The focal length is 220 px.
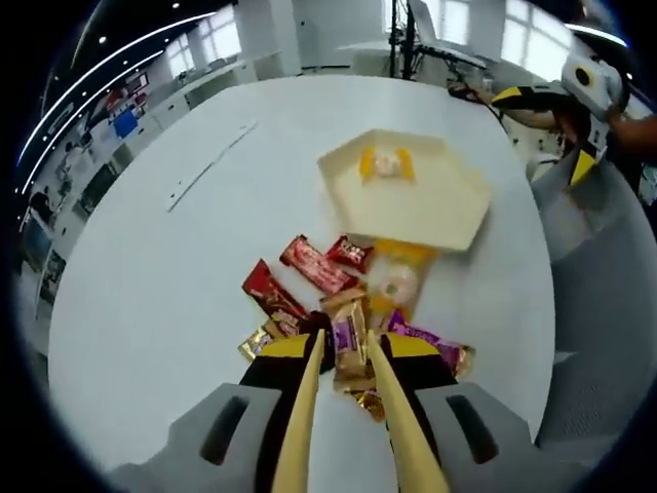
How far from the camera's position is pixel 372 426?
0.415 feet

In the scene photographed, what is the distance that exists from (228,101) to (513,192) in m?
0.92

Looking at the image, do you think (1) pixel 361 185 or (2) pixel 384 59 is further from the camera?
(2) pixel 384 59

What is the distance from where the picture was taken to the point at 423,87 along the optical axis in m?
0.54

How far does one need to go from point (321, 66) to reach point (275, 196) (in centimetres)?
496.7

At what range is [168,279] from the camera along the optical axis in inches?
8.22

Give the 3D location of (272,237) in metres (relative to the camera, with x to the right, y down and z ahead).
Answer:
(-0.081, -0.006, 0.234)

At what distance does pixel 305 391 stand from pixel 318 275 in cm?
13.0

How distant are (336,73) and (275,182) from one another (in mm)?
4344

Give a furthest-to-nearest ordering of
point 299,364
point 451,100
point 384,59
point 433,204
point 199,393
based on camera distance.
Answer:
point 384,59
point 451,100
point 433,204
point 199,393
point 299,364

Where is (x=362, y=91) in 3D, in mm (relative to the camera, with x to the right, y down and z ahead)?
(50, -423, 498)

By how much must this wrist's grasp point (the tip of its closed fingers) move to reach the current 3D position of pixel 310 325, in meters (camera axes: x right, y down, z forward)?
(-0.025, 0.014, 0.039)

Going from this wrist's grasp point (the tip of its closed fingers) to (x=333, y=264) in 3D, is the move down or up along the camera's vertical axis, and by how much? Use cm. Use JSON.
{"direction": "up", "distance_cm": 3.2}

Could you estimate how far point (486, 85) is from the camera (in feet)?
5.10

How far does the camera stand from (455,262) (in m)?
0.20

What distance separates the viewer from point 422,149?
0.29 m

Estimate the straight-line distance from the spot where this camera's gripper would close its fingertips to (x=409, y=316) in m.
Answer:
0.08

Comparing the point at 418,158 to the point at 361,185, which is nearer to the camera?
the point at 361,185

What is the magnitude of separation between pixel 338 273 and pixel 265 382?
0.13 m

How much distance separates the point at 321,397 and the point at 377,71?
2.41 metres

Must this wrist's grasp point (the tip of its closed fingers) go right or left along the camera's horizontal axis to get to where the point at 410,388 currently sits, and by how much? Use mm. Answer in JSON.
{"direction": "right", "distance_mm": 25}

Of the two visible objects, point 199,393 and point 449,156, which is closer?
point 199,393

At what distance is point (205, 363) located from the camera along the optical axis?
15.6cm

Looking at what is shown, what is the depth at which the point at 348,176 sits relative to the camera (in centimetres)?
27.5

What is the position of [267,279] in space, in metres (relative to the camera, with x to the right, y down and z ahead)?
(-0.071, 0.033, 0.189)

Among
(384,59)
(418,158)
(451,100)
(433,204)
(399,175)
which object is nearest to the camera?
(433,204)

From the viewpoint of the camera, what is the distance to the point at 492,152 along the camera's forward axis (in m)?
0.32
